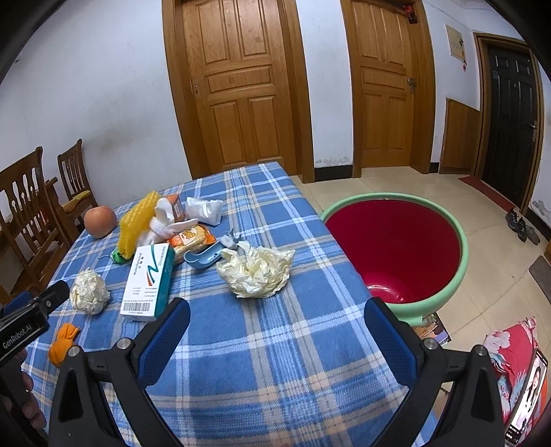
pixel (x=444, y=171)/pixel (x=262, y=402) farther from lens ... pixel (x=444, y=171)
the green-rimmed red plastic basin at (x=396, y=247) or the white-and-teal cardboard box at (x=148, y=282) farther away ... the green-rimmed red plastic basin
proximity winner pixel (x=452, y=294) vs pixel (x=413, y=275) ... pixel (x=452, y=294)
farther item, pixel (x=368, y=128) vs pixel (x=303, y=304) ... pixel (x=368, y=128)
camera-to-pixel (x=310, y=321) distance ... 17 cm
